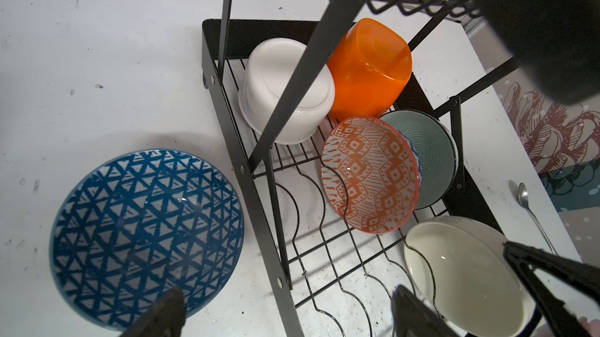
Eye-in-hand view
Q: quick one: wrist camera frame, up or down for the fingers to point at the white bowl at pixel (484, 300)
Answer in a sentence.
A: In the wrist camera image, pointing straight at the white bowl at pixel (484, 300) requires the gripper to move down.
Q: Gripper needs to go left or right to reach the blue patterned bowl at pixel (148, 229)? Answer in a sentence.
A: In the photo, the blue patterned bowl at pixel (148, 229) is found to the left of the gripper.
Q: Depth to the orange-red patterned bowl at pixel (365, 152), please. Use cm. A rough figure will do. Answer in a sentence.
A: In this image, the depth of the orange-red patterned bowl at pixel (365, 152) is roughly 27 cm.
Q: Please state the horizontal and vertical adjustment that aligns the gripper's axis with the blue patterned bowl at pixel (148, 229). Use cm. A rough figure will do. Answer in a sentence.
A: It's 12 cm to the left and 4 cm down in the gripper's frame.
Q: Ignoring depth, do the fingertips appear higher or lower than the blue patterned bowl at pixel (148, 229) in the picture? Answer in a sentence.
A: In the picture, the fingertips appear lower than the blue patterned bowl at pixel (148, 229).
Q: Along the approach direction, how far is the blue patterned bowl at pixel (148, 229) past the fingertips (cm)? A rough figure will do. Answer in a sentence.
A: The blue patterned bowl at pixel (148, 229) lies ahead of the gripper tips, along the gripper axis, by 9 cm.
